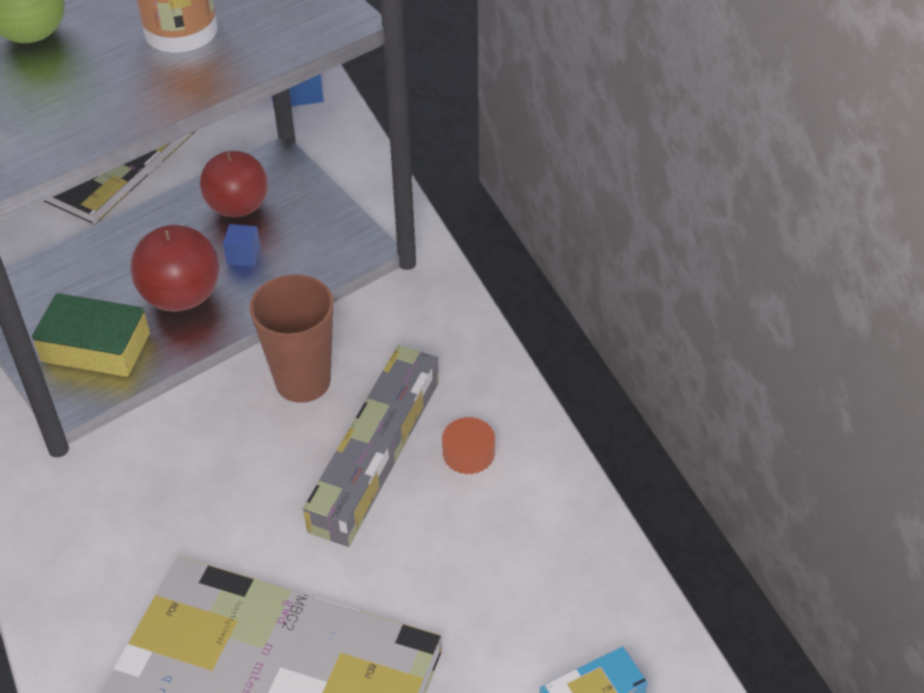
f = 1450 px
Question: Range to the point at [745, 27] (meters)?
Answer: 1.50 m

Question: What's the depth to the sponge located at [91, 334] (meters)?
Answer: 1.34 m

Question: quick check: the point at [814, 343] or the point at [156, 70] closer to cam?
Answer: The point at [156, 70]

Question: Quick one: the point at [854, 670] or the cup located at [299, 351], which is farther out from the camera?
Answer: The point at [854, 670]

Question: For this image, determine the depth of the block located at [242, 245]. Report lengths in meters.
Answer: 1.43 m

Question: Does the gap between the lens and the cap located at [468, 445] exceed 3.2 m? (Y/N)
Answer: N

